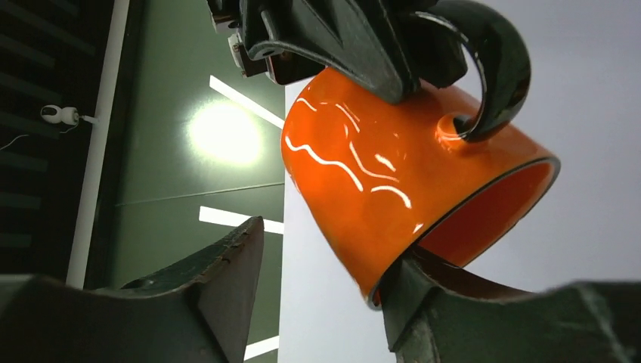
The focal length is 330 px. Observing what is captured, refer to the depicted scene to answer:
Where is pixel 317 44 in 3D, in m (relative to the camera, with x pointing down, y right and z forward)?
(-0.057, -0.002, 0.130)

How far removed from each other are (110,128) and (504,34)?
119.19 inches

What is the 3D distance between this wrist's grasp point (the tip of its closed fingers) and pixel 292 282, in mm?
642

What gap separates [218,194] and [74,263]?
1519 millimetres

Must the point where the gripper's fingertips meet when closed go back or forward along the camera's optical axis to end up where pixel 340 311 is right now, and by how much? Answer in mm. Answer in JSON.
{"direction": "forward", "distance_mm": 545}

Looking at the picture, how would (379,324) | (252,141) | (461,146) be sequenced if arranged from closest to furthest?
(461,146) → (379,324) → (252,141)

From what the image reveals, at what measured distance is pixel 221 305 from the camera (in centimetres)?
8.4

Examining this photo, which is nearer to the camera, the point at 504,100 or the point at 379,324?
the point at 504,100

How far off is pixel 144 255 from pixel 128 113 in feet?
3.573

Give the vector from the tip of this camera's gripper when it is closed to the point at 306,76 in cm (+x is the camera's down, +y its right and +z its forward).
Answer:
(-10.1, -1.0, 9.6)

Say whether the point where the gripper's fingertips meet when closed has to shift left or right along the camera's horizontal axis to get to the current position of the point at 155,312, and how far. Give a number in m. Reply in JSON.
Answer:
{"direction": "left", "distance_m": 0.025}

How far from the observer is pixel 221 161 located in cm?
202.1

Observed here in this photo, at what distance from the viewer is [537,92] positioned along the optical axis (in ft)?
2.025

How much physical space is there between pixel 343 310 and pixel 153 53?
8.293ft

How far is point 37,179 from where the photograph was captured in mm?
2468

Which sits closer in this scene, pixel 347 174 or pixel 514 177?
pixel 347 174

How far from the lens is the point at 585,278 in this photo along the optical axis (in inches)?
21.17

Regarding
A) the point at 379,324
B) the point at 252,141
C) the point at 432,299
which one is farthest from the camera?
the point at 252,141

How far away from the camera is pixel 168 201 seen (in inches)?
85.44

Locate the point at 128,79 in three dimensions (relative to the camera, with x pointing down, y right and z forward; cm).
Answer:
(-83.2, -151.9, 253.0)

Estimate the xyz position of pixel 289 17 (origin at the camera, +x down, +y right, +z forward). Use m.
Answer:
(-0.075, -0.014, 0.144)

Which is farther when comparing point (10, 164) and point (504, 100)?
point (10, 164)

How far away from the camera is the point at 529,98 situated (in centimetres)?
62.2

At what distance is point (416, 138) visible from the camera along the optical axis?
10.5 centimetres

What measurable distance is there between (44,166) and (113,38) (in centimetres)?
116.7

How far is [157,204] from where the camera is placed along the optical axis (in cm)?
221.4
